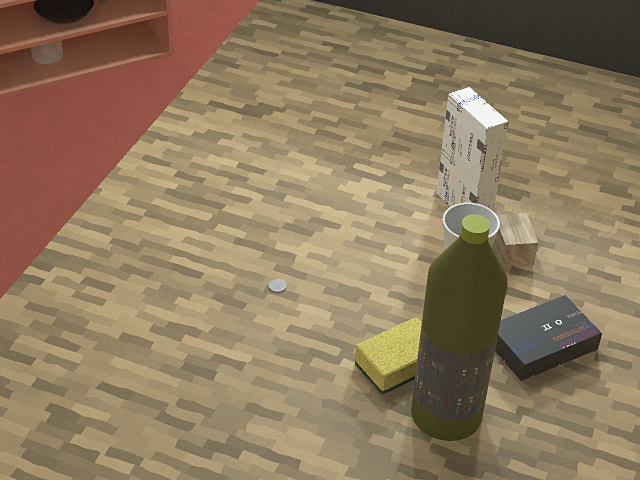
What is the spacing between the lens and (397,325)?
5.033ft

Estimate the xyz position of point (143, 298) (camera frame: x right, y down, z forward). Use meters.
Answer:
(-0.238, 0.079, 1.606)

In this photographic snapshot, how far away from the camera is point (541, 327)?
5.062ft

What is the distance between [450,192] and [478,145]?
12.7cm

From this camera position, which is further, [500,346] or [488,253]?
[500,346]

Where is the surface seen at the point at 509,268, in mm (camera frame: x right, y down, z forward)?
(265, 40, 1670)

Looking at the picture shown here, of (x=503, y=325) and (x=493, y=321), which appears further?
(x=503, y=325)

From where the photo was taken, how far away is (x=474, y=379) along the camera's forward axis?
1.372m

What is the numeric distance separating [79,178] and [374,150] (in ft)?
4.305

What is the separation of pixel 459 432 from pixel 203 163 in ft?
2.062

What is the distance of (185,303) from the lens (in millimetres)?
1601

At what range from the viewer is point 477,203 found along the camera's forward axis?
1699 millimetres

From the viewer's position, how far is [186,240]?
1.694 m

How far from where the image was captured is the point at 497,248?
1.687 m

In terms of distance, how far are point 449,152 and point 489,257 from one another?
0.458m

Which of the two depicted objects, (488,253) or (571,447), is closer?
(488,253)

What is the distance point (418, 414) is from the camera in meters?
1.442
